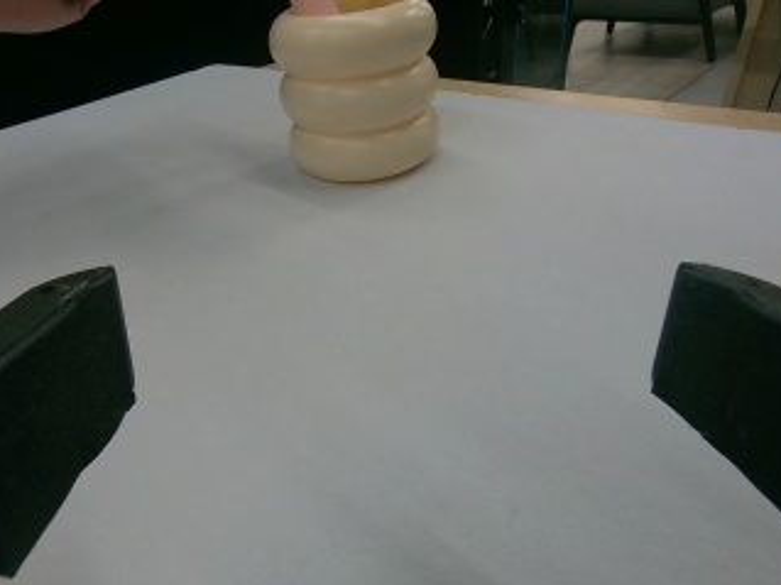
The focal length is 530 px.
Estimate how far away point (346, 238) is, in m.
0.29
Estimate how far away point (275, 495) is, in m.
0.16
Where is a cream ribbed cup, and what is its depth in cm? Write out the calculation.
Location: (363, 91)
Edges: (280, 91), (434, 91)
Size in the image = 434 - 280 = 154 px
True size ≈ 9.6 cm
Distance = focal length · true size / size in the image = 530 · 9.6 / 154 = 33.0 cm
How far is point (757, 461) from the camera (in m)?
0.07
